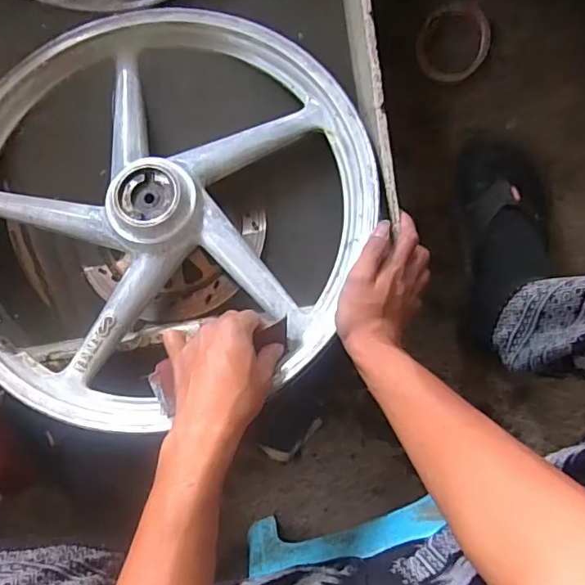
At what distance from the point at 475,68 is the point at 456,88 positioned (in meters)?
0.029

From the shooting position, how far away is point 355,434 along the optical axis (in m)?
0.652

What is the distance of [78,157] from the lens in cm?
57.9

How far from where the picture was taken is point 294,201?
627mm

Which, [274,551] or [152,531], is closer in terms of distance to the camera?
[152,531]

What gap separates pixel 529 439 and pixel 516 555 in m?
0.421

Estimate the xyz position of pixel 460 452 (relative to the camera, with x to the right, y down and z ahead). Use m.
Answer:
(0.107, 0.102, 0.334)

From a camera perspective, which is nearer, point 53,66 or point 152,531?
point 152,531

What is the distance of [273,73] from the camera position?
22.08 inches

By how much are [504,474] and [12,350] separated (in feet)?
1.488

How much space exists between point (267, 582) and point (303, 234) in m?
0.372

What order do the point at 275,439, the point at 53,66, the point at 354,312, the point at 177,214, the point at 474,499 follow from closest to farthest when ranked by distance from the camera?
the point at 474,499 → the point at 354,312 → the point at 177,214 → the point at 53,66 → the point at 275,439

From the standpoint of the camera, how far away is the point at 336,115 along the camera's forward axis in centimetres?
54.0

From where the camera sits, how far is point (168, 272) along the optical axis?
522 mm

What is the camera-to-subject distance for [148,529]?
0.338 metres

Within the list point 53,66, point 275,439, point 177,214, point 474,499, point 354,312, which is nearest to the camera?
point 474,499

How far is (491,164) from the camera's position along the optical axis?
0.584 meters

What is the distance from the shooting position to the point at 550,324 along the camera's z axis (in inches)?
18.61

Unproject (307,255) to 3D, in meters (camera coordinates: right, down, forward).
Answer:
(0.017, -0.044, 0.629)

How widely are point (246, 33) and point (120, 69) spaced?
0.145 metres

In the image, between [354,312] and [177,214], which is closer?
[354,312]

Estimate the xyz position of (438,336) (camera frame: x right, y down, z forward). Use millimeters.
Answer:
(182, 55, 657)

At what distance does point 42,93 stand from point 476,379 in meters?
0.611
